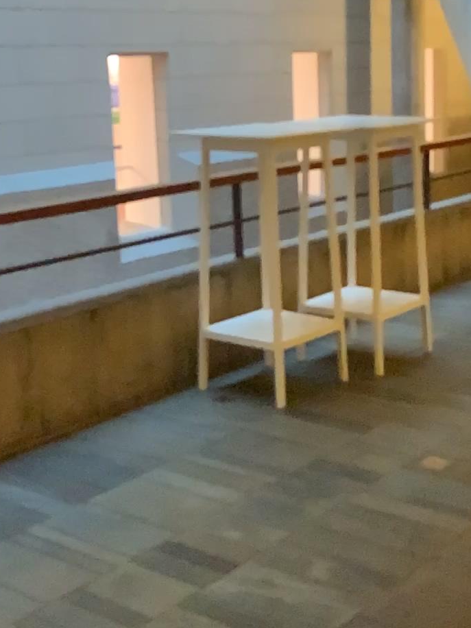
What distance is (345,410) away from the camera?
4533mm

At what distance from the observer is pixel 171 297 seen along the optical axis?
4.86 meters

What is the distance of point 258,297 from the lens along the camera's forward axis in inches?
189

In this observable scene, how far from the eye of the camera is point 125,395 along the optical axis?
4.75m

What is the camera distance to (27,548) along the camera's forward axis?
3.47m

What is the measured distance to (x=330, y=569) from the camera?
10.5 feet

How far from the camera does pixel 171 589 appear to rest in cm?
315

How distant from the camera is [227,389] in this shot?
486 cm

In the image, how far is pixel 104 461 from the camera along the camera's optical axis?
4155mm

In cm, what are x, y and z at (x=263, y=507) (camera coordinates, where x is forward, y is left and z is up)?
(366, -10, -65)
